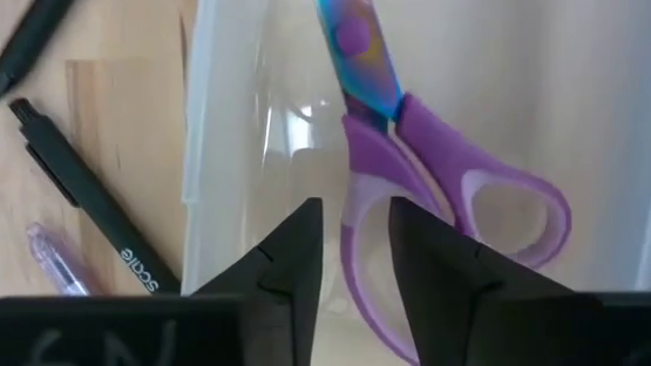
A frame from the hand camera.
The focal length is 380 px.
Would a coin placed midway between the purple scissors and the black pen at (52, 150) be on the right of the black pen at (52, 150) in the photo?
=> yes
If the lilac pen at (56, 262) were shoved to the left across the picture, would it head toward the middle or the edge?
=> the edge
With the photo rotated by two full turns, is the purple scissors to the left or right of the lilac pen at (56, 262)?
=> right
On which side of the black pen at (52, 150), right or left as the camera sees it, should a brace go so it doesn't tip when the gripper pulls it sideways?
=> right
